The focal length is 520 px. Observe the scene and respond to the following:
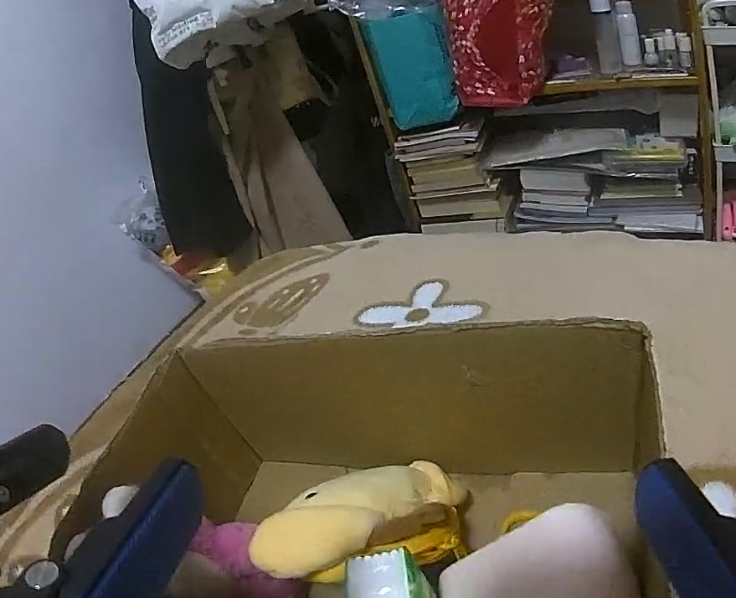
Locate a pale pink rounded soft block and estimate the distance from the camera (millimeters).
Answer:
[543, 595], 153 millimeters

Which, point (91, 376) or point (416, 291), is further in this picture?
point (91, 376)

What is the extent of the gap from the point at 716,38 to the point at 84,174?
1.364 m

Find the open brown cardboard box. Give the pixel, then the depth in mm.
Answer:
[421,378], 234 mm

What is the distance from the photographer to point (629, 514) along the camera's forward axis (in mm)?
218

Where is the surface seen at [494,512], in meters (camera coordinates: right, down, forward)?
(0.065, 0.112, 0.250)

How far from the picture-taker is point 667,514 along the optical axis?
8.1 centimetres

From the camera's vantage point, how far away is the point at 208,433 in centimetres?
29.3

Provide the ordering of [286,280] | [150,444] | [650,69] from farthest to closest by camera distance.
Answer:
[650,69] → [286,280] → [150,444]

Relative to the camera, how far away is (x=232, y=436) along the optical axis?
1.020ft

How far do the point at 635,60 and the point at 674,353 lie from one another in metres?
0.849

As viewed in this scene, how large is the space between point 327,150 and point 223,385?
973 mm

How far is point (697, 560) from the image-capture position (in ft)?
0.221

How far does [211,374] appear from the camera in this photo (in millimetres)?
282

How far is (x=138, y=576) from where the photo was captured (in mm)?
74

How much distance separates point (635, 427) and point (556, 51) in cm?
101.0

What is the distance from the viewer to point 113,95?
3.632 feet

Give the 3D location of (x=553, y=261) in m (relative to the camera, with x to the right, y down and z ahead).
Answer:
(0.165, -0.034, 0.439)

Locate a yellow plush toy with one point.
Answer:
[337, 516]
